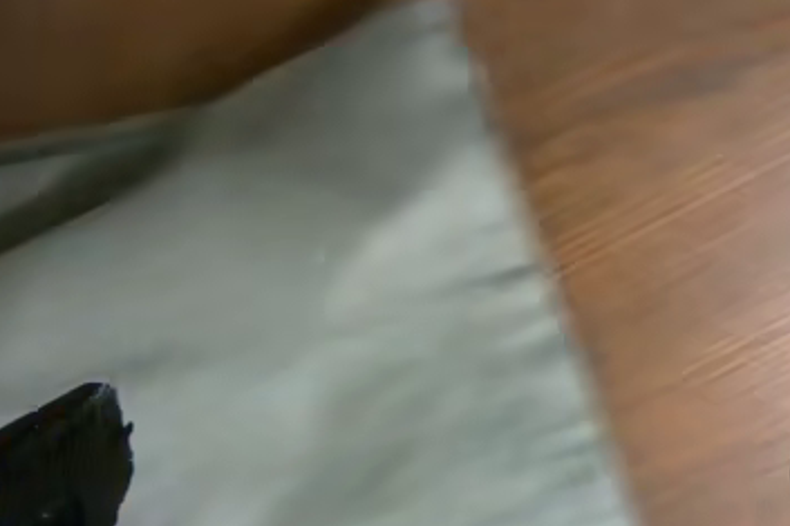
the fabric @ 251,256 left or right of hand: left
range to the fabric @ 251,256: 0.240m
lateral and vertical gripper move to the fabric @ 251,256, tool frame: left 0.070m, then down 0.057m
